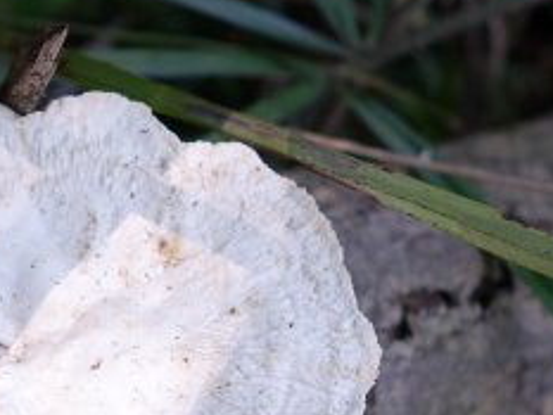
[request] What does the small stick on log measure across in mm?
[reply] 8mm
[request] Need depth of the fungus cap from the camera.
A) 1240mm
B) 157mm
C) 312mm
D) 622mm
[reply] C
[request] How far apart are the small stick on log @ (32, 72) and the fungus cap @ (126, 335) in real space, point to point?
A) 55mm
B) 113mm
[reply] A
[request] Tell me the distance between the camera and the small stick on log.
A) 647mm
B) 319mm
[reply] B
